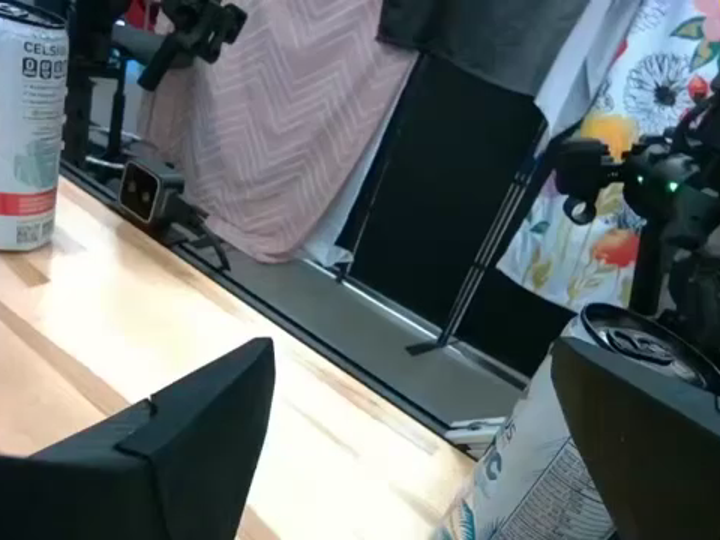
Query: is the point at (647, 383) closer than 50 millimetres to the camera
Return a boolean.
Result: False
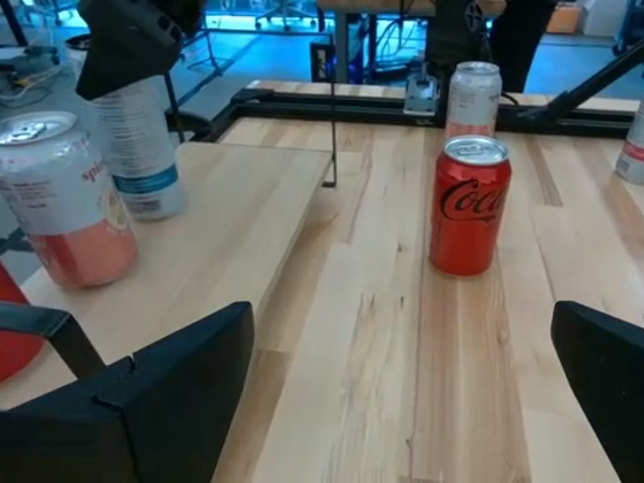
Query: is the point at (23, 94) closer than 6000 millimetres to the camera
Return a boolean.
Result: True
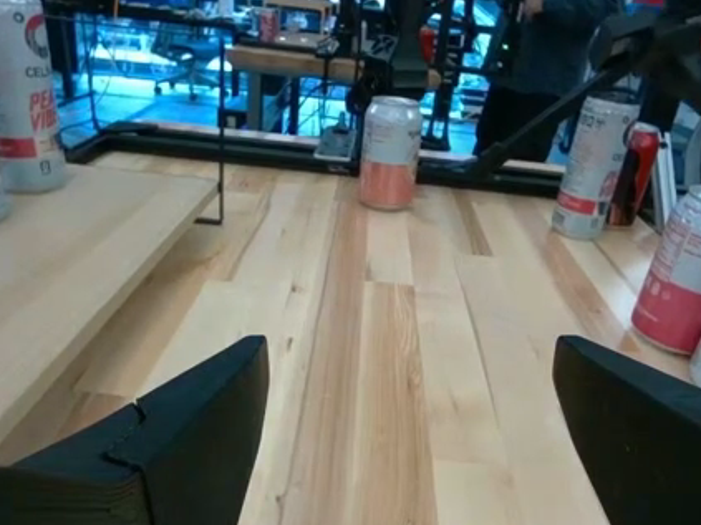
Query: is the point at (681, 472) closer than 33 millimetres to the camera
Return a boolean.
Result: False
